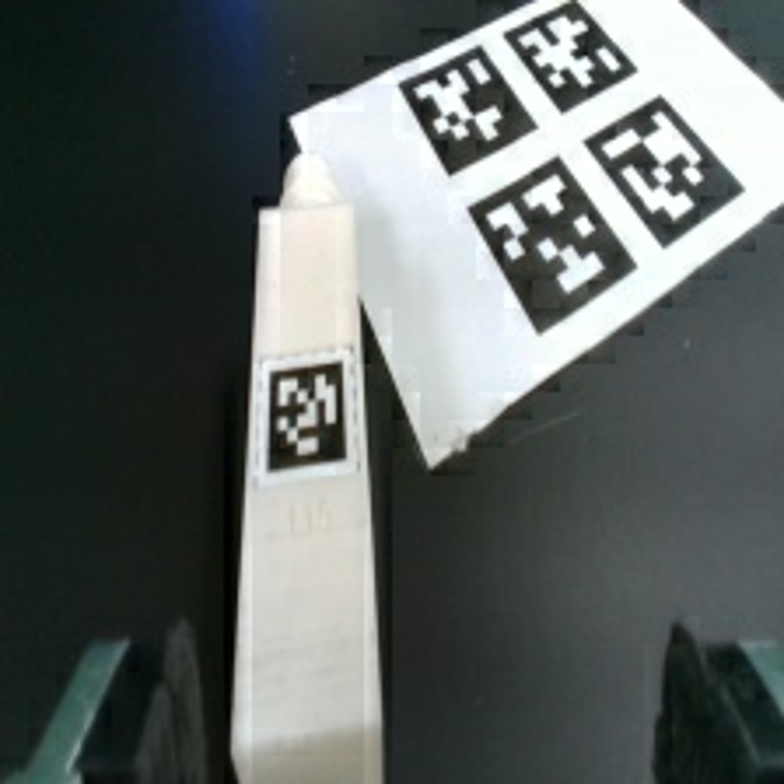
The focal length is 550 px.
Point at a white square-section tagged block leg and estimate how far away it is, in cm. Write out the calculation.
Pixel: (306, 404)
Opposite edges: (257, 420), (355, 415)
Span in pixels = sqrt((355 - 257)^2 + (420 - 415)^2) = 98 px
Actual span ≈ 2.5 cm
Depth = focal length * actual span / span in pixels = 550 * 2.5 / 98 = 14.0 cm
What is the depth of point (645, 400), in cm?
18.8
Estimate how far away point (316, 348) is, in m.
0.155
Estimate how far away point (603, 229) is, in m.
0.224
